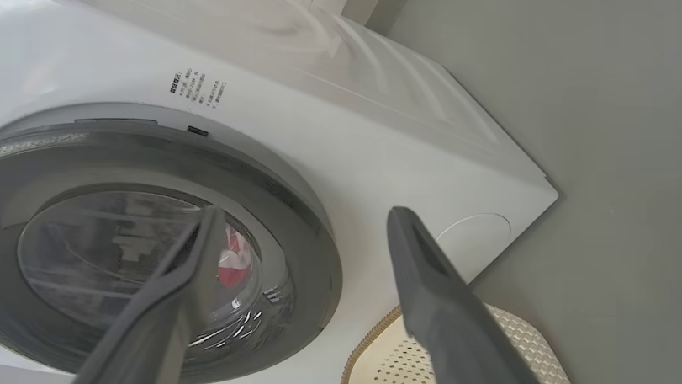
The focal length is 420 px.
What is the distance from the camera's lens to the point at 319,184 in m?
0.458

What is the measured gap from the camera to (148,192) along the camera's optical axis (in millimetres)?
399

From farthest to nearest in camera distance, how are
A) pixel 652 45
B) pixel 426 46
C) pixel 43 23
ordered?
pixel 426 46 > pixel 652 45 > pixel 43 23

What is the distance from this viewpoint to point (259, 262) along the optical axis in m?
0.515

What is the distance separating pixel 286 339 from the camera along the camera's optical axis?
1.889 ft

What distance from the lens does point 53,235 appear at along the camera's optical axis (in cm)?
45.2

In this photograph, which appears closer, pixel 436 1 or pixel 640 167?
pixel 640 167

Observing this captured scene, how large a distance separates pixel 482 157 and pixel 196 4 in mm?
366

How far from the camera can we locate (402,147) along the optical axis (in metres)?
0.447

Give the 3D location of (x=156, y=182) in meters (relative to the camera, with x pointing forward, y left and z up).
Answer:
(0.388, 0.182, 0.010)

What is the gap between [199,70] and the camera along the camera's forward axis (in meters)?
0.354

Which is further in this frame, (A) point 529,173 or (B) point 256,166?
(A) point 529,173

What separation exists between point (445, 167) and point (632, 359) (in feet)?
0.888

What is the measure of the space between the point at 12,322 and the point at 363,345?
1.559ft

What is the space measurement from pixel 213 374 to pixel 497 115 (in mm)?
616

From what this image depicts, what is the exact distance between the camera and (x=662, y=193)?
47.0cm

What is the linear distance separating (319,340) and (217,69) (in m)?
0.456

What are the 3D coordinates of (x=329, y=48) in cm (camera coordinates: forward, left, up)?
(55.5, 1.8, 19.5)

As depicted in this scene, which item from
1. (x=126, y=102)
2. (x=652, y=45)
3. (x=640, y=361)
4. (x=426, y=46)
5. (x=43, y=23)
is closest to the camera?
(x=43, y=23)

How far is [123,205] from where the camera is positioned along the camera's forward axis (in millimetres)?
461

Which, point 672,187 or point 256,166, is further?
point 672,187

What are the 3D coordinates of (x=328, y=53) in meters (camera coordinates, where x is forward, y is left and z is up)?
(0.534, 0.018, 0.181)

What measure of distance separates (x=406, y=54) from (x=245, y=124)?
0.491 m
